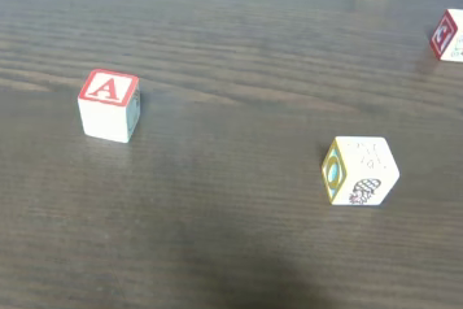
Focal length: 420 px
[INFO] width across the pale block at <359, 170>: 4.3 centimeters
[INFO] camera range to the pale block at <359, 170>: 23.0 centimeters
